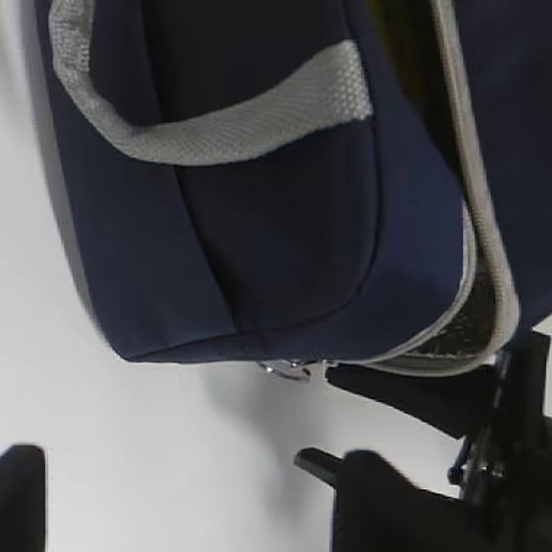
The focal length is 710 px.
Question: How long is a straight line from the fingertips to the grey strap handle in cm? No need to be exact. Just the number.
Answer: 11

